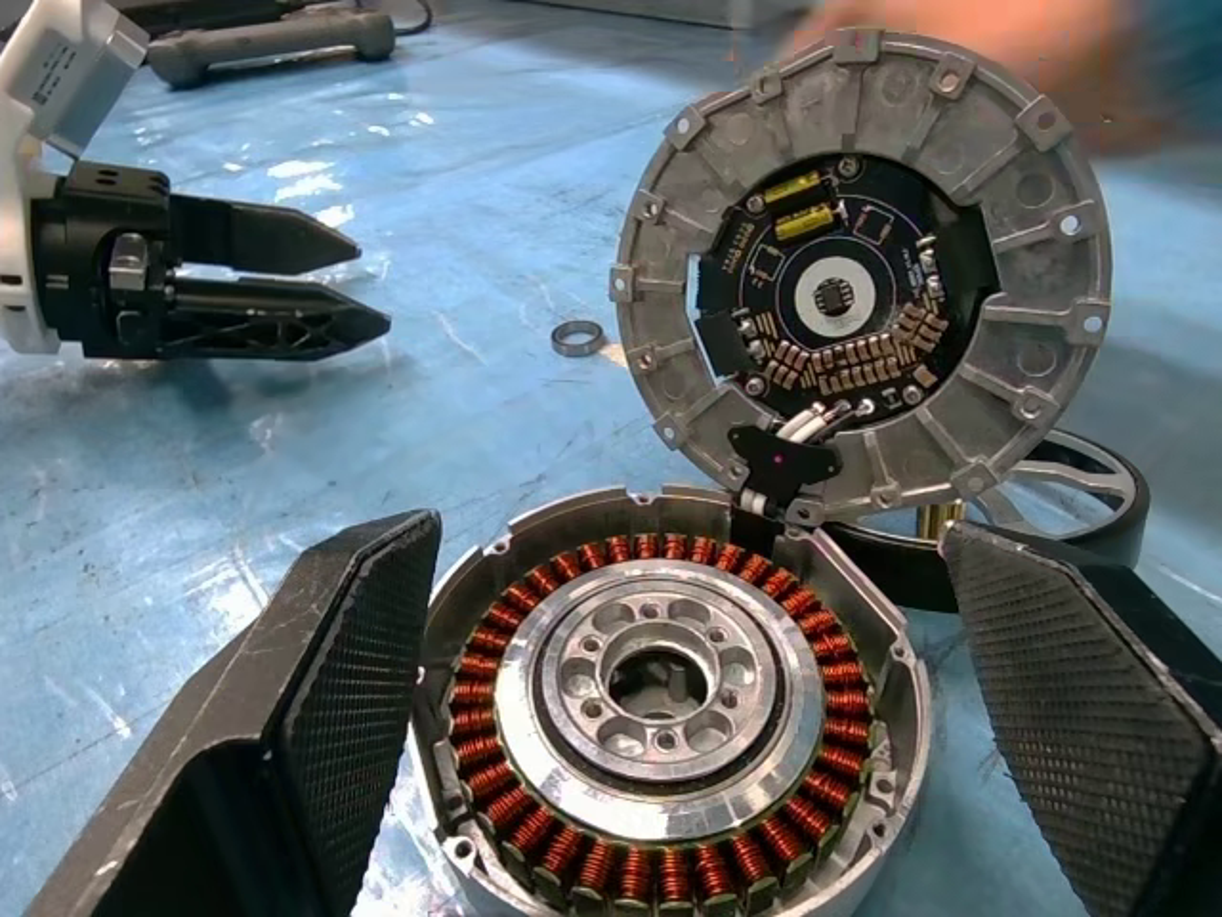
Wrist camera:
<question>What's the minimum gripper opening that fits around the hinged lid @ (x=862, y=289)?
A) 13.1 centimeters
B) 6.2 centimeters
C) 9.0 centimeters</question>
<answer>C)</answer>
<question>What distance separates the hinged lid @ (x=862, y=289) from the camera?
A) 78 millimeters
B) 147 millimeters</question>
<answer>B)</answer>
